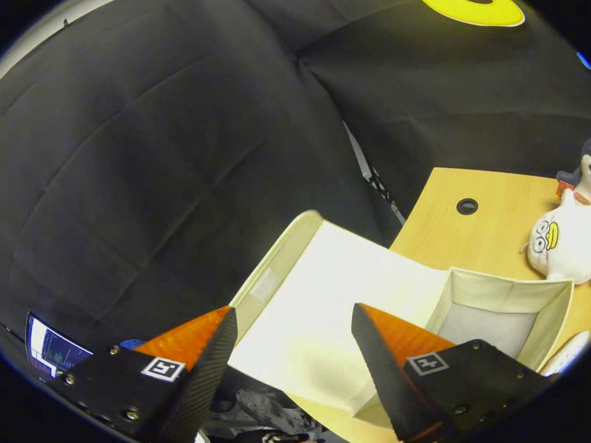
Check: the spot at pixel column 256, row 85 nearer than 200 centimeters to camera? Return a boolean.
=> true
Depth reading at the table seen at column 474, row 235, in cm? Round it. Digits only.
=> 43
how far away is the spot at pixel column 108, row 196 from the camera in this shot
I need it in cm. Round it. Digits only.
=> 52
